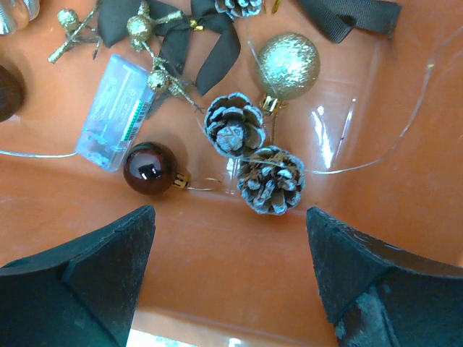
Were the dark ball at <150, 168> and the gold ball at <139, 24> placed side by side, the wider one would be the dark ball.
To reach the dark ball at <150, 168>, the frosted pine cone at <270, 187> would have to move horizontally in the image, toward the left.
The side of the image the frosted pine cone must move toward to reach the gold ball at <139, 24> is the left.
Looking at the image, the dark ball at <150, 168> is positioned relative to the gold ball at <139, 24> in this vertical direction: down.
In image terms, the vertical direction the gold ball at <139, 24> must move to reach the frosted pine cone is down.
